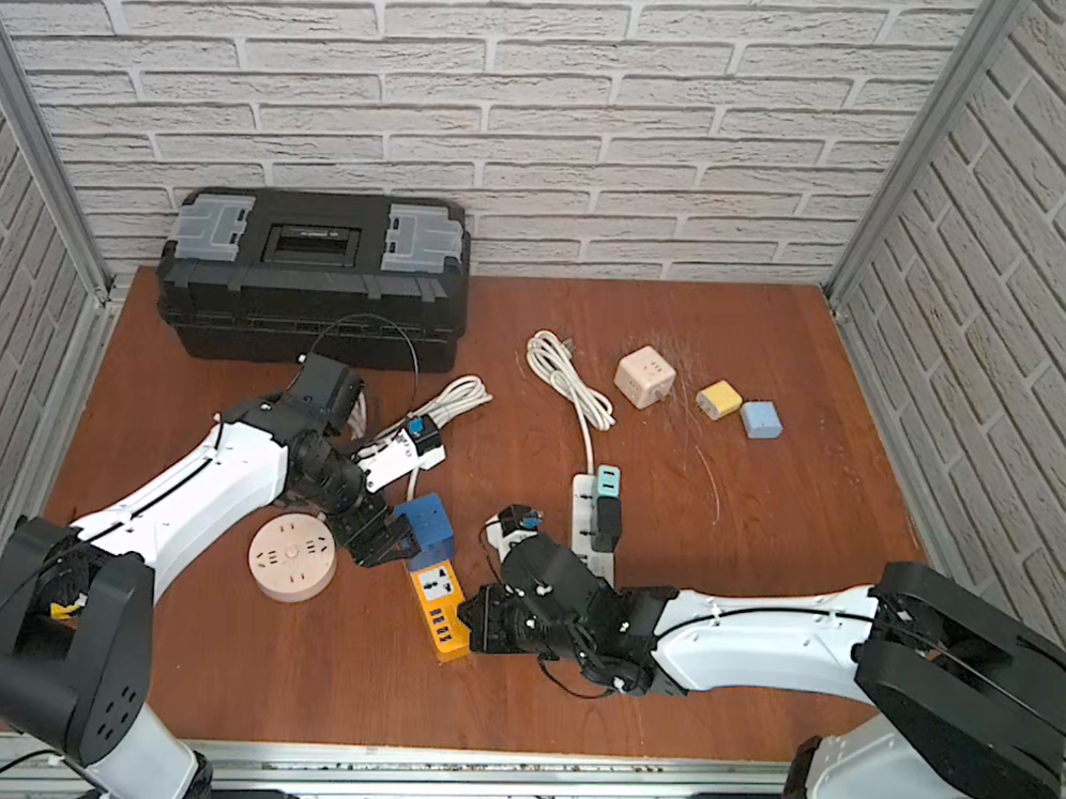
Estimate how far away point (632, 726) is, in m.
0.826
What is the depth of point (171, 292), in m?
1.015
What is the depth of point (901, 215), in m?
1.118
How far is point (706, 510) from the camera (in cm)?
98.5
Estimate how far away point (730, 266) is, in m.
1.256
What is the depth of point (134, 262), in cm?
124.8
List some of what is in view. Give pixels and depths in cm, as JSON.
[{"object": "black plastic toolbox", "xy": [346, 280], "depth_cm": 99.8}]
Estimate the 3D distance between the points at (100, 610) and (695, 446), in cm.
81.2
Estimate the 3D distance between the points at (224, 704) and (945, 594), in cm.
68.8
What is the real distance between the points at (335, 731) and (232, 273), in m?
0.560
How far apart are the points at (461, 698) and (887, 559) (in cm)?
55.4
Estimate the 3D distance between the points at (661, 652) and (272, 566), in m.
0.473
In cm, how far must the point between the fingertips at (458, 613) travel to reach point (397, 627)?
7.8
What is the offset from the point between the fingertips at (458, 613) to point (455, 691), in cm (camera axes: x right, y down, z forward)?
-0.4, 8.1, -1.5
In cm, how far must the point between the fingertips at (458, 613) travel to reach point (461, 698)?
8.9
